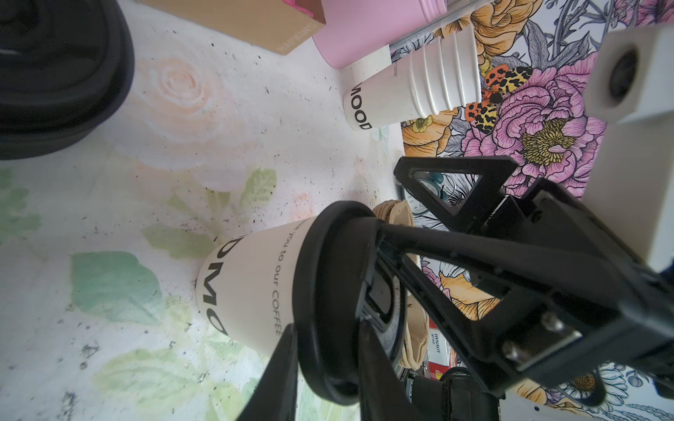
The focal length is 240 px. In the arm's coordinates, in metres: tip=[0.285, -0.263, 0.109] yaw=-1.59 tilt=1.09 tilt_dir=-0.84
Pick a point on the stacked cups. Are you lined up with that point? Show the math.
Stacked cups: at (411, 95)
Going straight down, the gripper lands at: (218, 308)
Offset right in the image: about 0.211 m
Offset up in the image: about 0.219 m
Image right, in the arm's axes = (cos(yaw), sin(yaw)) = (cos(-1.59), sin(-1.59)) = (-0.019, -1.000)
Image up, in the arm's axes = (-sin(yaw), cos(yaw)) = (1.000, -0.019)
Move = offset right * image right + offset up * image up = 0.211 * (-0.019, -1.000) + 0.219 * (1.000, -0.019) = (0.215, -0.215) m
Target = tip + move = (0.285, -0.263) + (0.215, -0.215) = (0.500, -0.478) m
Distance to move = sqrt(0.215^2 + (-0.215)^2) = 0.304 m
Lined up (within 0.02 m)? 0.304 >= 0.02, so no
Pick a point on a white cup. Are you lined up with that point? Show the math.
White cup: at (255, 285)
Going straight down, the gripper lands at: (218, 308)
Offset right in the image: about -0.009 m, ignoring height (the point only appears right of the landing spot because of the viewpoint)
Offset up in the image: about 0.017 m
Image right, in the arm's axes = (cos(yaw), sin(yaw)) = (cos(-1.59), sin(-1.59)) = (-0.019, -1.000)
Image up, in the arm's axes = (-sin(yaw), cos(yaw)) = (1.000, -0.019)
Move = offset right * image right + offset up * image up = -0.009 * (-0.019, -1.000) + 0.017 * (1.000, -0.019) = (0.017, 0.009) m
Target = tip + move = (0.285, -0.263) + (0.017, 0.009) = (0.302, -0.254) m
Distance to move = sqrt(0.017^2 + 0.009^2) = 0.019 m
Lined up (within 0.02 m)? 0.019 < 0.02, so yes
